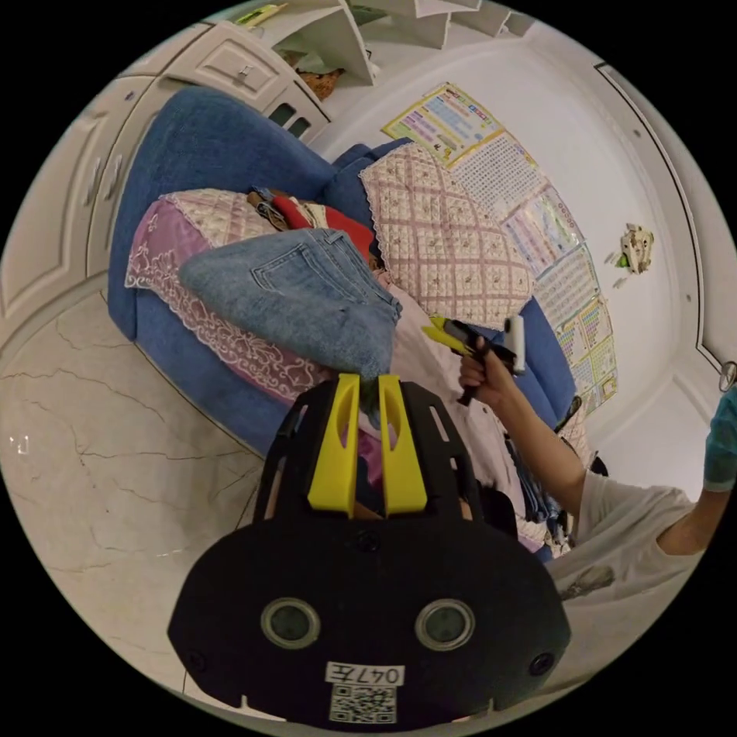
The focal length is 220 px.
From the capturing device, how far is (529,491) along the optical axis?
75.6 centimetres

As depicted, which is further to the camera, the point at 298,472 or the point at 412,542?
the point at 298,472

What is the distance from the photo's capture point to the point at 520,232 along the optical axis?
3.800ft

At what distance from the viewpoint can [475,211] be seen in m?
0.868

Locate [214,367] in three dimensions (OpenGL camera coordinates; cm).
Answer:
(-38.0, 0.4, -46.2)

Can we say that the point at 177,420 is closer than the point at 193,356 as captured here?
No

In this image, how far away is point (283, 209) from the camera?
18.45 inches

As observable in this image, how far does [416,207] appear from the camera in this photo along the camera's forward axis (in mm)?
841

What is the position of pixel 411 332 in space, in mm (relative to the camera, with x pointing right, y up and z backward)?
(143, 121, -709)

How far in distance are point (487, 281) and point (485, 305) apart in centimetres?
12.3

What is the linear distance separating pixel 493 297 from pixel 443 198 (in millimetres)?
558

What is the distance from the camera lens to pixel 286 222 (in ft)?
1.604

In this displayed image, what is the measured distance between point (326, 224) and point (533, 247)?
1545 mm

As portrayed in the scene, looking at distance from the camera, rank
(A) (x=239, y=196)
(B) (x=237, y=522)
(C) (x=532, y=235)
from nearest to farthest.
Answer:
(A) (x=239, y=196) → (B) (x=237, y=522) → (C) (x=532, y=235)

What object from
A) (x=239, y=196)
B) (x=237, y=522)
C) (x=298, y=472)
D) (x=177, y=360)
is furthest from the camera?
(x=237, y=522)

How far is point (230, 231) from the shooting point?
0.339m

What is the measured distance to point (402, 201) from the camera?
2.699ft

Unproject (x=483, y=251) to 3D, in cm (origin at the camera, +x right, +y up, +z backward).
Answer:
(57.1, 58.6, -91.1)

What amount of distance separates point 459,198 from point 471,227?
0.540ft

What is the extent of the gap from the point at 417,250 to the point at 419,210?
207 millimetres

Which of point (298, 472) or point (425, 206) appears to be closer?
point (298, 472)

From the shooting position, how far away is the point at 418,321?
83.6 centimetres

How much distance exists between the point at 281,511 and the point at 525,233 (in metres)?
1.895
